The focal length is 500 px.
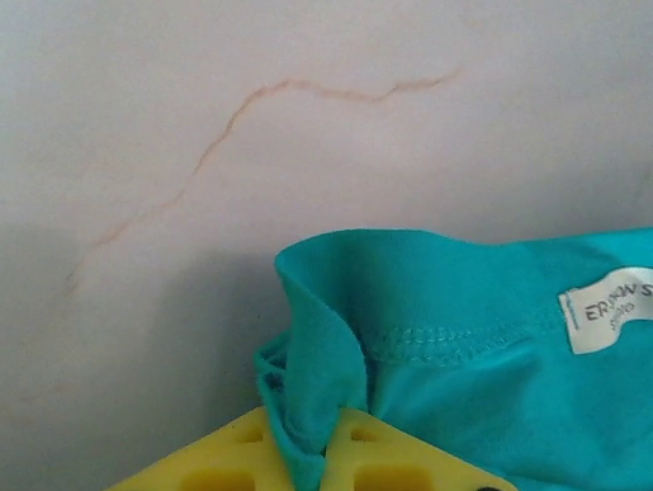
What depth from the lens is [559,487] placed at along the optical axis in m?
0.126

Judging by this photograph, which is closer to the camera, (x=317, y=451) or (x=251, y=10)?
(x=317, y=451)

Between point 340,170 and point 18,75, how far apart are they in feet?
0.246

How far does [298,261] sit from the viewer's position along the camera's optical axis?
0.095 m

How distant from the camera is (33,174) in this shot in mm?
92

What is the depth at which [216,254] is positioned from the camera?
111mm

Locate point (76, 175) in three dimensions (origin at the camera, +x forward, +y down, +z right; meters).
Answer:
(0.096, -0.014, -0.049)

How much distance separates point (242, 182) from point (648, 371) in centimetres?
12.2

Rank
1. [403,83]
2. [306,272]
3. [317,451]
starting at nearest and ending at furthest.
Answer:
[317,451] < [306,272] < [403,83]

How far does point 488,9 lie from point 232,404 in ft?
0.493

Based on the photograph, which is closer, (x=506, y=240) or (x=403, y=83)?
(x=403, y=83)

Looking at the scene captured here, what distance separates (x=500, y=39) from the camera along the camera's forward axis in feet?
0.567

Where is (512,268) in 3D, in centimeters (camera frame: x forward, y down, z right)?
(12.4, 0.6, 4.5)

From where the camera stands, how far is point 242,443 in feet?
0.252

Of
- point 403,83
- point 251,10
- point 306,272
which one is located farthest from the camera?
point 403,83

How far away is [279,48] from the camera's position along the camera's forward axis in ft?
0.407

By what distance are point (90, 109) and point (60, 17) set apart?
0.061ft

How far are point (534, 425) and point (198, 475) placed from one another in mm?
89

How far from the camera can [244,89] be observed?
0.118m

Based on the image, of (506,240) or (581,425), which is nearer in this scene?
(581,425)

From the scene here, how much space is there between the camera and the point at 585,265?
135 mm

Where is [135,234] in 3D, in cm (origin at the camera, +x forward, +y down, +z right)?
(10.2, -0.2, -4.0)

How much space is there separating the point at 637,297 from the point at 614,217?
0.260 feet
